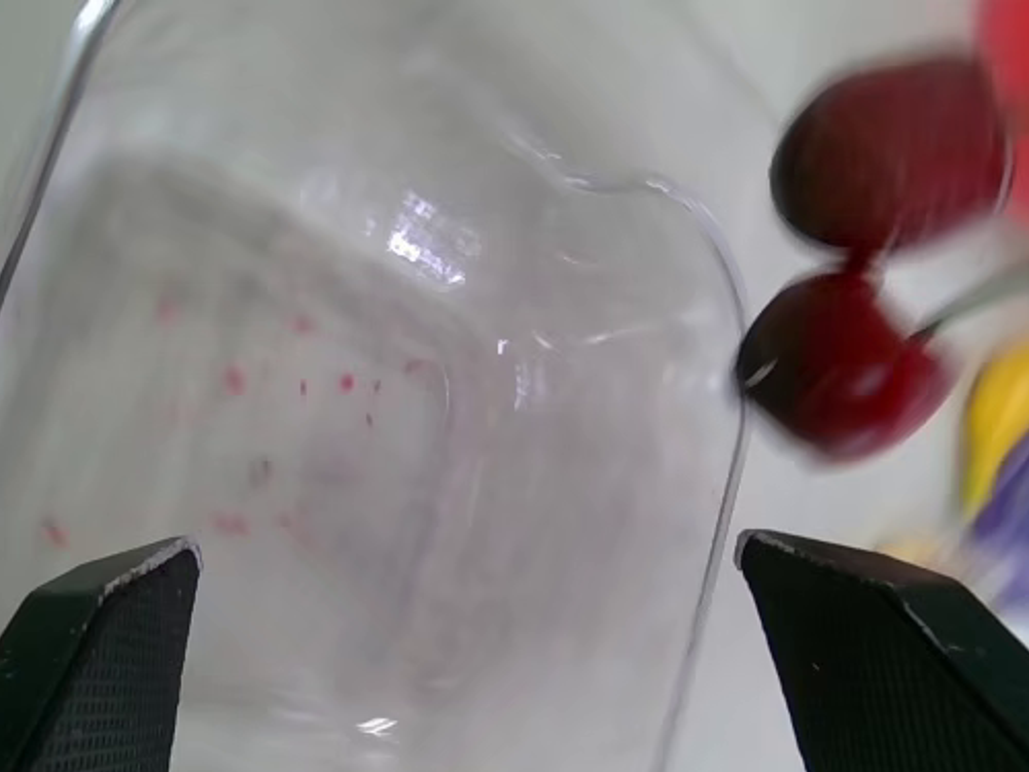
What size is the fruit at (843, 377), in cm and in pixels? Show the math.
Actual span ≈ 2.7 cm
Endpoints: (774, 301), (900, 440)
Span in the image = sqrt((900 - 774)^2 + (440 - 301)^2) = 188 px
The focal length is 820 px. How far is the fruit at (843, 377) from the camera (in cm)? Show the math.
Distance = focal length * actual span / span in the image = 820 * 2.7 / 188 = 11.8 cm
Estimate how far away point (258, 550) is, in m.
0.192
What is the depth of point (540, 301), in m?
0.238
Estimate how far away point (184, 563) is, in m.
0.099
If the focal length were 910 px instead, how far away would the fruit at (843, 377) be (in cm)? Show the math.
Distance = focal length * actual span / span in the image = 910 * 2.7 / 188 = 13.1 cm
